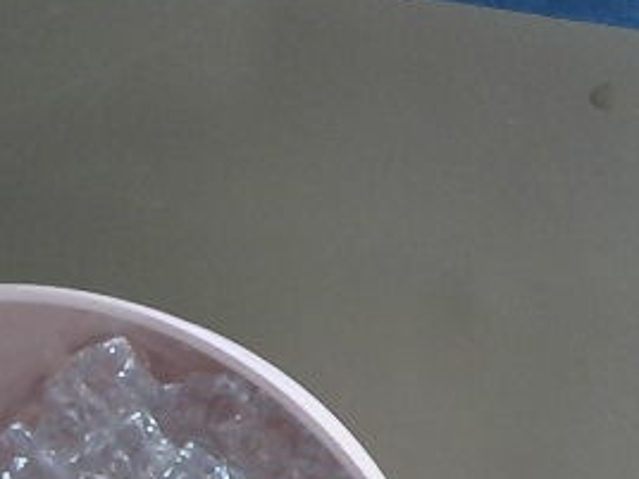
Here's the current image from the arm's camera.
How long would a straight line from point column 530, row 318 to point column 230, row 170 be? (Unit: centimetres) 9.8 centimetres
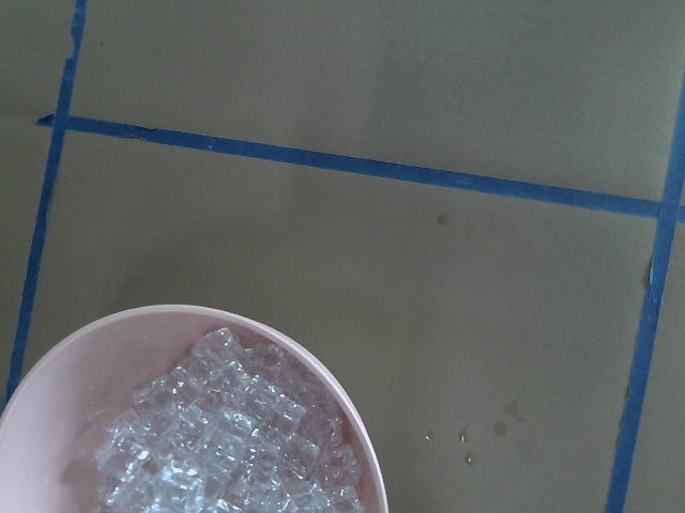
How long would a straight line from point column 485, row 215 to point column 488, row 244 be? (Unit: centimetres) 1.8 centimetres
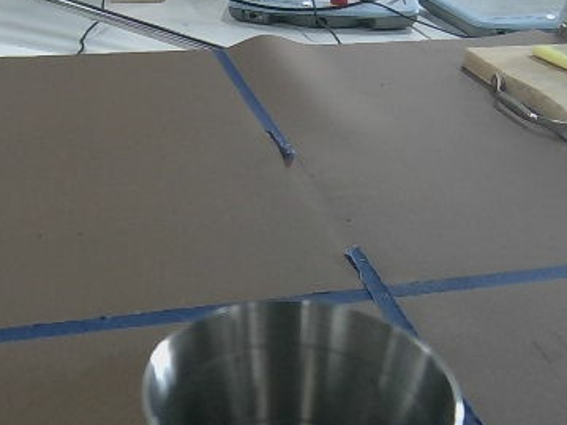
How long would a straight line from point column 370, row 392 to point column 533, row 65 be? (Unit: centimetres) 52.5 centimetres
